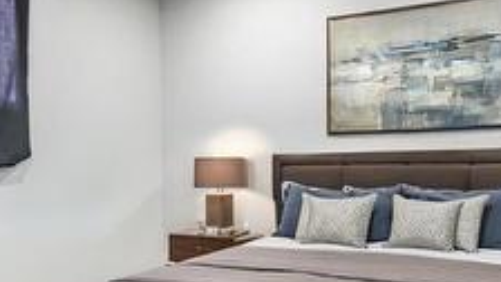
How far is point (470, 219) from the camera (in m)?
3.152
